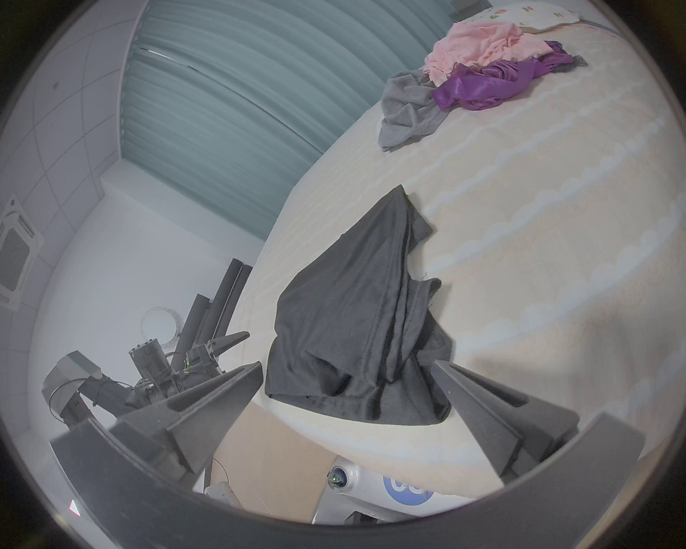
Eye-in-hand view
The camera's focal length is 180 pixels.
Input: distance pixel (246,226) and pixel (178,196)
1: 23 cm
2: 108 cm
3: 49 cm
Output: 2: 108 cm
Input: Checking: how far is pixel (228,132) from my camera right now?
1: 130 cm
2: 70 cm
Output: 1: 130 cm
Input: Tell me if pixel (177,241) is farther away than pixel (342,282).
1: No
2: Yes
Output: 2: Yes
